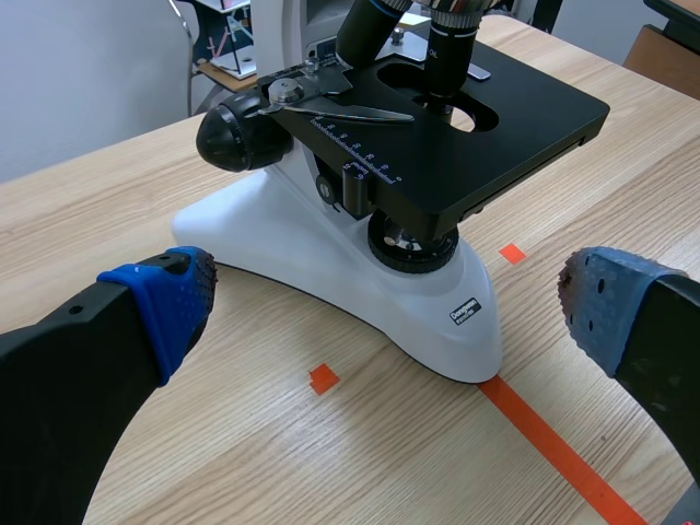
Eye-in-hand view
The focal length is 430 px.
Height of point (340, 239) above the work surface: 3 inches
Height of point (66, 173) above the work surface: 0 inches
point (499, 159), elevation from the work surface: 7 inches
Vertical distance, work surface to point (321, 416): 0 inches
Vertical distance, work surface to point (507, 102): 7 inches
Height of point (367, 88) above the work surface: 7 inches
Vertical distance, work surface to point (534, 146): 7 inches
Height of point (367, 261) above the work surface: 3 inches
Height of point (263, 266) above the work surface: 1 inch
